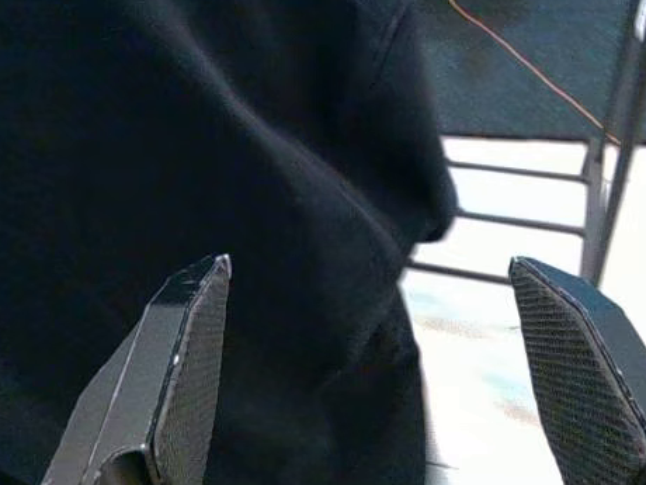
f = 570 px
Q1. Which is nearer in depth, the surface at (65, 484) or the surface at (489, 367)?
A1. surface at (65, 484)

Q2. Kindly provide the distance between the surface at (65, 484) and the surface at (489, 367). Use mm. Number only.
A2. 841

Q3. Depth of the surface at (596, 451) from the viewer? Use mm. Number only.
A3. 79

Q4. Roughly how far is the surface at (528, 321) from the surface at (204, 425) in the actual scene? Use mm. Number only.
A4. 60

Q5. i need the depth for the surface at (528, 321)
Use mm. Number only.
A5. 107

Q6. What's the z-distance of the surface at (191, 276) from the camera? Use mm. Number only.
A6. 100

